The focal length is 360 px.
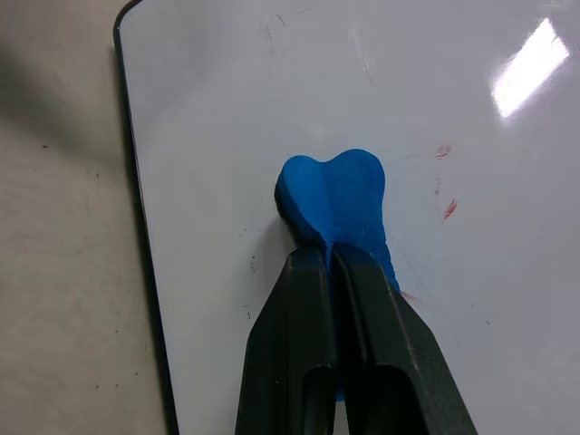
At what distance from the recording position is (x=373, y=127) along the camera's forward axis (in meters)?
0.125

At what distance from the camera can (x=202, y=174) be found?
0.460 ft

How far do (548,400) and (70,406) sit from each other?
0.135 m

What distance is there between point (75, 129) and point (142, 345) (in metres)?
0.097

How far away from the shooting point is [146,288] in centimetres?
14.3

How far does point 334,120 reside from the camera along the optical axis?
131 millimetres

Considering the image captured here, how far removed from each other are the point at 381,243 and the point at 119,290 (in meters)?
0.099

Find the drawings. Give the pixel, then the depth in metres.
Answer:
[450,209], 0.109 metres

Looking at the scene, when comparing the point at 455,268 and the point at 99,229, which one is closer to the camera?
the point at 455,268

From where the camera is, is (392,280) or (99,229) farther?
(99,229)

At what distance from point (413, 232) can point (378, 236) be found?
1.6 centimetres

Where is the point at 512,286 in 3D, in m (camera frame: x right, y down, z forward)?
(0.062, 0.019, 0.097)

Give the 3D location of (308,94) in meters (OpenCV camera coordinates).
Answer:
(0.009, -0.047, 0.137)

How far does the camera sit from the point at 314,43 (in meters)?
0.142

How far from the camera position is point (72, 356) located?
0.117 meters

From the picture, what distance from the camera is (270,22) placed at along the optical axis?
5.87 inches

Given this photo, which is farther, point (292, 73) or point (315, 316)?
point (292, 73)

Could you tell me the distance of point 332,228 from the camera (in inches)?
4.08
